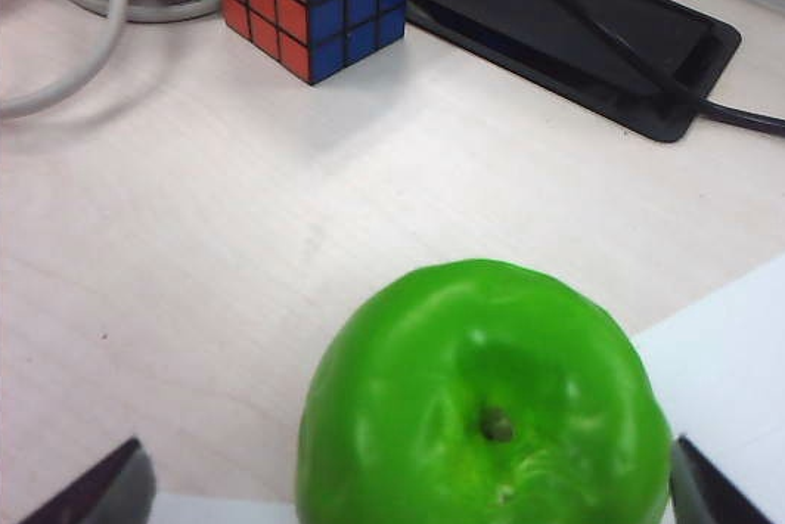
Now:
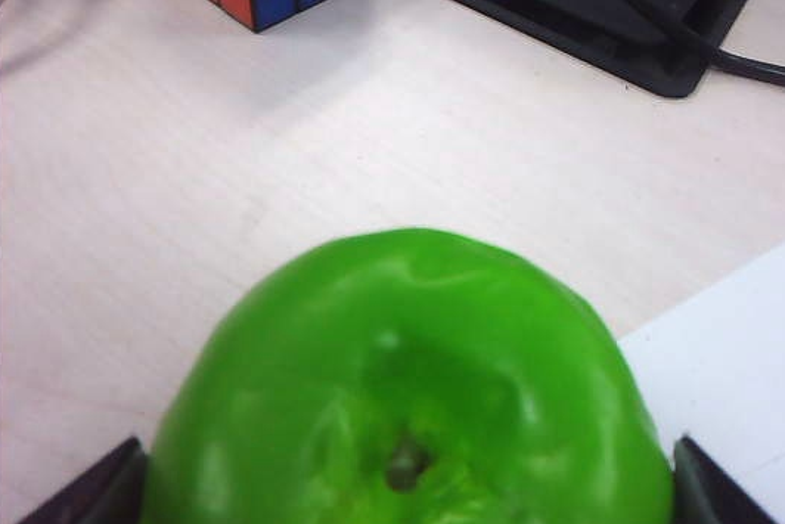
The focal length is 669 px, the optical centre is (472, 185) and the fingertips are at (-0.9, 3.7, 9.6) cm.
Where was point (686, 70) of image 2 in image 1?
[677, 117]
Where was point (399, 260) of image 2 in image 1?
[470, 284]
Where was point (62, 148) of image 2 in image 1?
[157, 183]
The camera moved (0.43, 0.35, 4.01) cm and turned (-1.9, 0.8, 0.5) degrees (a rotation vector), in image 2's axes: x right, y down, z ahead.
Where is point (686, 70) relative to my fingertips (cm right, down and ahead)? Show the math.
Match in image 1: (677, 117)
Lens distortion: small
Corrected for the turn = (677, 117) rotated by (1.9, -0.8, -0.5) degrees = (667, 93)
Disparity in y = 93 - 70 = 23 px
Pixels from centre = 93 - 185 = -92 px
Depth = (focal length × move down - pixels from centre × move ahead) / disparity = (669 × 0.35 - (-92) × 4.01) / 23 = (234.15 - (-368.92)) / 23 = 603.07 / 23 = 26.2 cm
Right of the camera = (x - centre x) × depth / focal length = (686 - 472) × 26.2 / 669 = 8.4 cm
Down from the camera = (y - centre y) × depth / focal length = (70 - 185) × 26.2 / 669 = -4.5 cm
From the fingertips = (right, down, depth) - fingertips = (8.4, -4.5, 26.2) - (-0.9, 3.7, 9.6) = (9.3, -8.2, 16.6) cm
Between the fingers? no
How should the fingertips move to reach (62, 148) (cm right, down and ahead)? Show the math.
Match in image 1: (157, 183)
Lens distortion: small
Corrected for the turn = (157, 183) rotated by (1.9, -0.8, -0.5) degrees = (145, 164)
Disparity in x = 145 - 62 = 83 px
Pixels from centre = 145 - 472 = -327 px
Depth = (focal length × move right - pixels from centre × move ahead) / disparity = (669 × 0.43 - (-327) × 4.01) / 83 = (287.67 - (-1311.27)) / 83 = 1598.94 / 83 = 19.3 cm
Right of the camera = (x - centre x) × depth / focal length = (62 - 472) × 19.3 / 669 = -11.8 cm
Down from the camera = (y - centre y) × depth / focal length = (148 - 185) × 19.3 / 669 = -1.1 cm
From the fingertips = (right, down, depth) - fingertips = (-11.8, -1.1, 19.3) - (-0.9, 3.7, 9.6) = (-10.9, -4.8, 9.7) cm
Between the fingers? no
